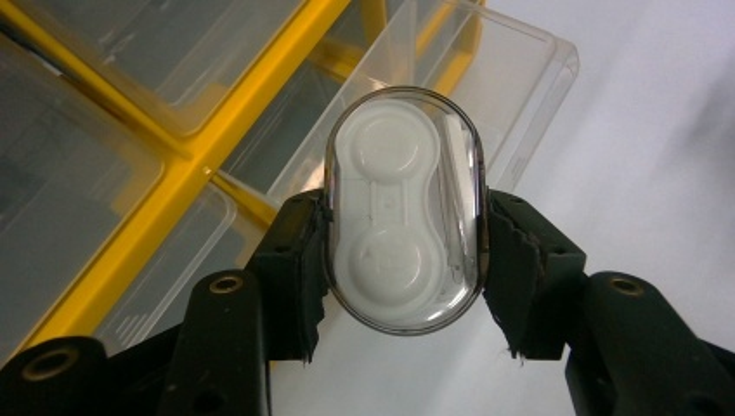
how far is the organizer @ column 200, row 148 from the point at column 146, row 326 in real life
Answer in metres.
0.070 metres
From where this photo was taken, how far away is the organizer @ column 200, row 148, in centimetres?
13.3 centimetres
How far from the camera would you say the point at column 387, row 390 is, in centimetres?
29.4 centimetres
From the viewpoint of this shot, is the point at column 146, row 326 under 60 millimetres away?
no
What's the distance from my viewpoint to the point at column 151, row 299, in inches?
5.5 inches
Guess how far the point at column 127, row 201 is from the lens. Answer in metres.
0.126 metres
